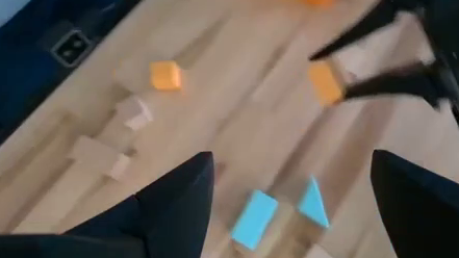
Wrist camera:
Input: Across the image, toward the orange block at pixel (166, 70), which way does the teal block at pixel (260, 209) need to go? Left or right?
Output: Left
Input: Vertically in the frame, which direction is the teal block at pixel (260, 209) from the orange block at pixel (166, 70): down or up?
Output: Down
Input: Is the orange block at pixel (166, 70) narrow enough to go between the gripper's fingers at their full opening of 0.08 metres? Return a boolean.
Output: True
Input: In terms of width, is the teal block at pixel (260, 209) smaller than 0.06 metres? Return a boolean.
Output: True
